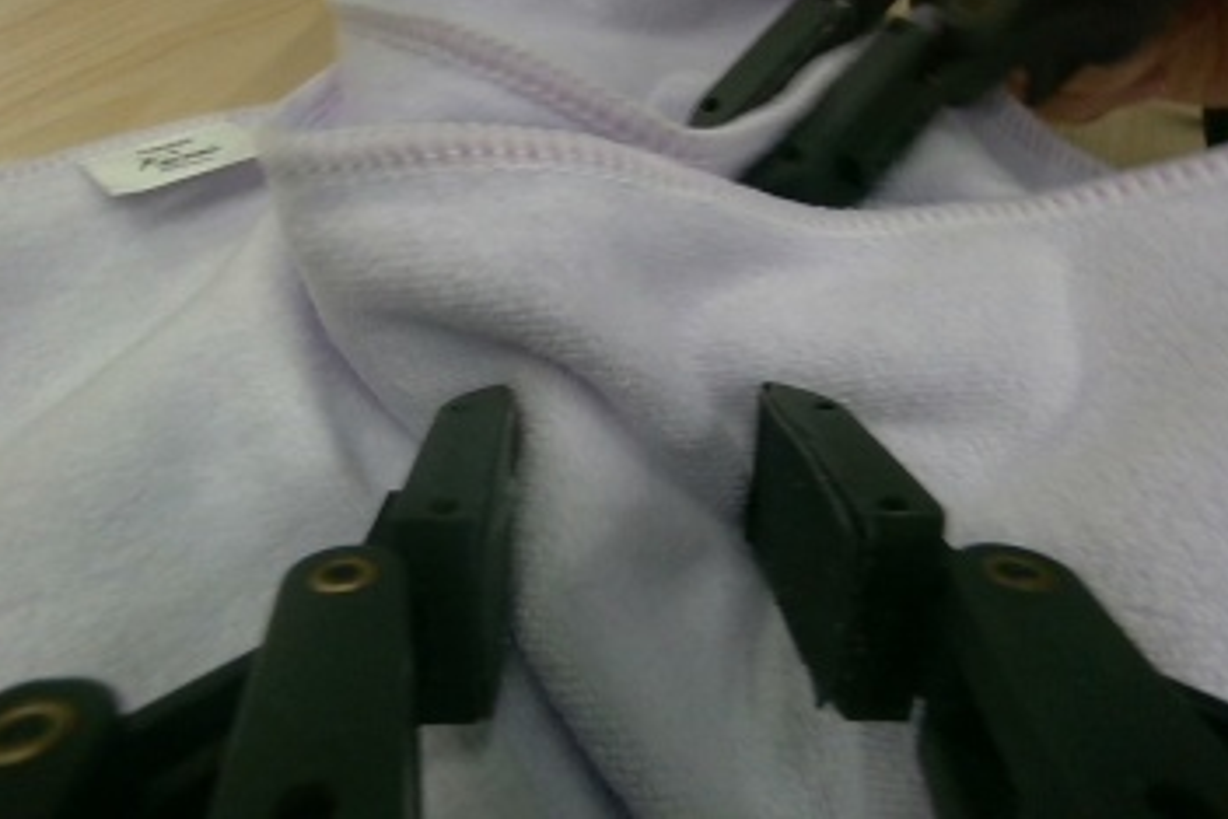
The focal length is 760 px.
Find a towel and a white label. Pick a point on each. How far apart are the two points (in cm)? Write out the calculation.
Towel: pixel (82, 435), depth ≈ 9.5 cm
White label: pixel (173, 152), depth ≈ 14.7 cm
Gap in the image plane ≈ 5.5 cm
Depth gap = 14.7 - 9.5 = 5.2 cm
Straight-line distance = sqrt(gap in the image plane^2 + depth gap^2) = sqrt(5.5^2 + 5.2^2) = 7.6 cm
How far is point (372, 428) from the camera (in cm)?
10.8
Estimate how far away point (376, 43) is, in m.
0.129
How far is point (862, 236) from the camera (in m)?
0.117
